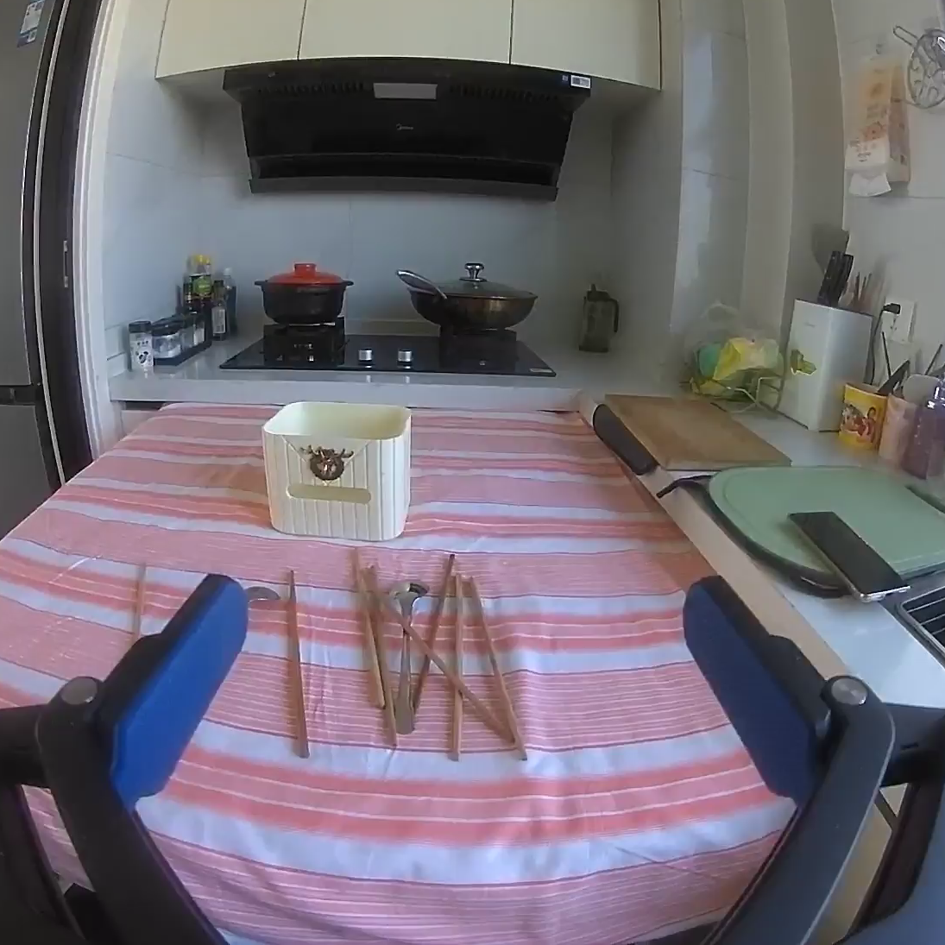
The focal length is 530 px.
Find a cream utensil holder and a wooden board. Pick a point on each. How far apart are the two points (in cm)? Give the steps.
Cream utensil holder: at (335, 460), depth ≈ 54.9 cm
Wooden board: at (685, 432), depth ≈ 76.2 cm
Gap in the image plane ≈ 47.6 cm
Depth gap = 76.2 − 54.9 = 21.3 cm
Distance = √(gap in the image plane² + depth gap²) = √(47.6² + 21.3²) = 52.1 cm
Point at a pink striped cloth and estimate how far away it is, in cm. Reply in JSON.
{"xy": [637, 818], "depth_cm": 25.4}
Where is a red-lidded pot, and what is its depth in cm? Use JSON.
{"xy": [301, 296], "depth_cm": 118.2}
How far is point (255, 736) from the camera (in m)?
0.305
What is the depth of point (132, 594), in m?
0.432
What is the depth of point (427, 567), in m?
0.540
